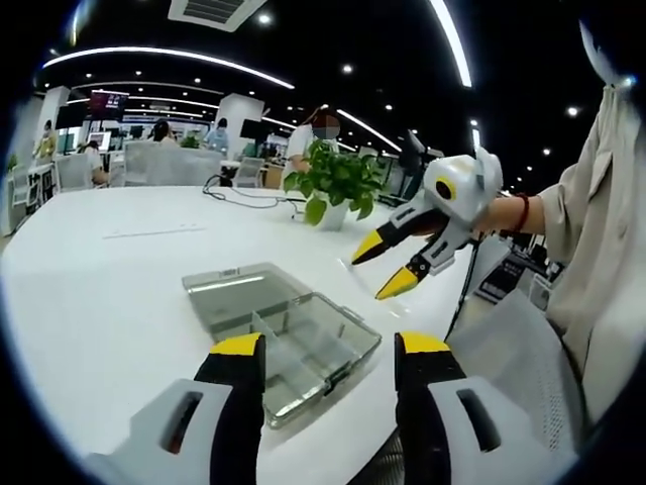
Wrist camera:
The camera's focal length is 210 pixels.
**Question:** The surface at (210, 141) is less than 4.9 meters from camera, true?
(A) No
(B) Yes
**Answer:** B

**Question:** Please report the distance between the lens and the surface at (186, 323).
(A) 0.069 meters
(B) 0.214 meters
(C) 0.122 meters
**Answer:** B

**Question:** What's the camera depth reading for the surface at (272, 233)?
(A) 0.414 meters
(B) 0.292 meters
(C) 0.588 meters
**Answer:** C

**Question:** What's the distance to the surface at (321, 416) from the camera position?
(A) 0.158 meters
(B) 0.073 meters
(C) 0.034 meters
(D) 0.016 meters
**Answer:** A

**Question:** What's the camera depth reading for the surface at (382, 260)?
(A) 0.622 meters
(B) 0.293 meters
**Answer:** A

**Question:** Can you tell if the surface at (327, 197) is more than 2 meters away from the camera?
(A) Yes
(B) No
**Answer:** B

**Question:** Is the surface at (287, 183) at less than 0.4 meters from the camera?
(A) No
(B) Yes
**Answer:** A

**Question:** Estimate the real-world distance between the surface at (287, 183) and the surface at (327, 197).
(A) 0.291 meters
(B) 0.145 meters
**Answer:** B

